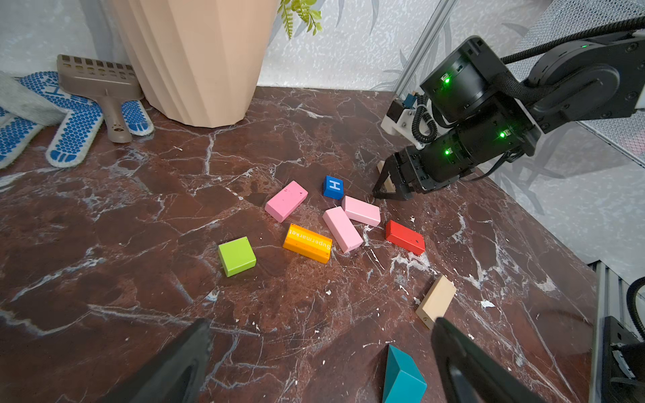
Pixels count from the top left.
Which should be considered closer to the gripper's fingertips, the orange block at pixel (303, 241) or the beige flowerpot? Answer: orange block
Can you tell me whether the red block at pixel (399, 234) or the green cube at pixel (236, 254) is farther from the gripper's fingertips? Answer: red block
